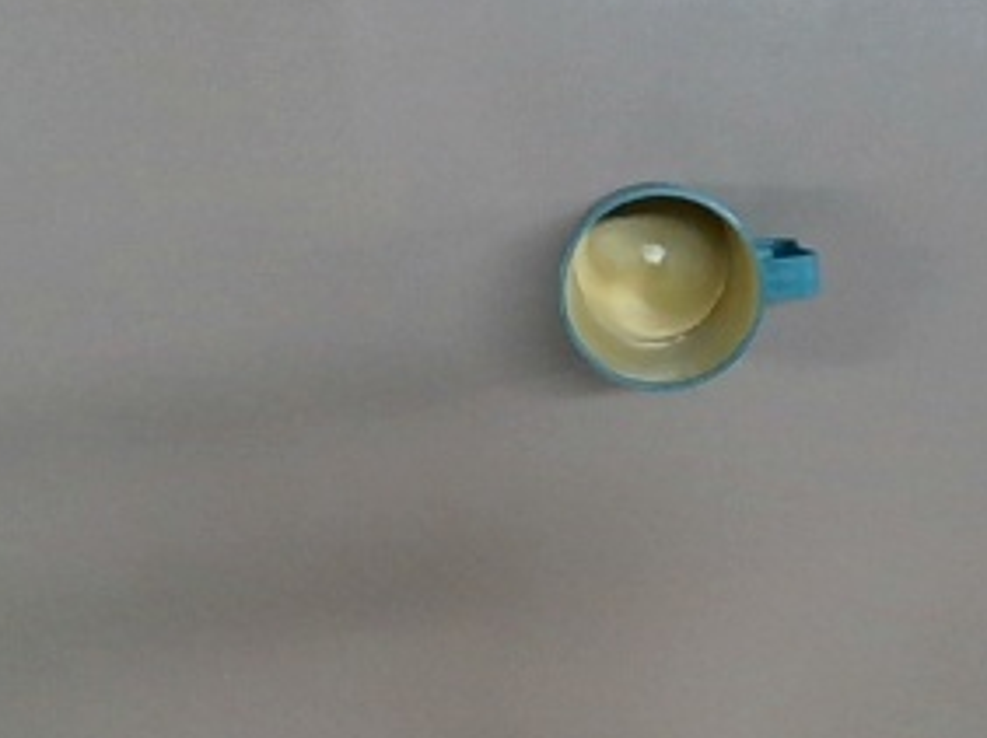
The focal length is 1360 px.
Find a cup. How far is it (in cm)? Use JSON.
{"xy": [666, 281], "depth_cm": 63.0}
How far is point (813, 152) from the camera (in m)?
0.62
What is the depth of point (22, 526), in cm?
67.0
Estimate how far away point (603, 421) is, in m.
0.65
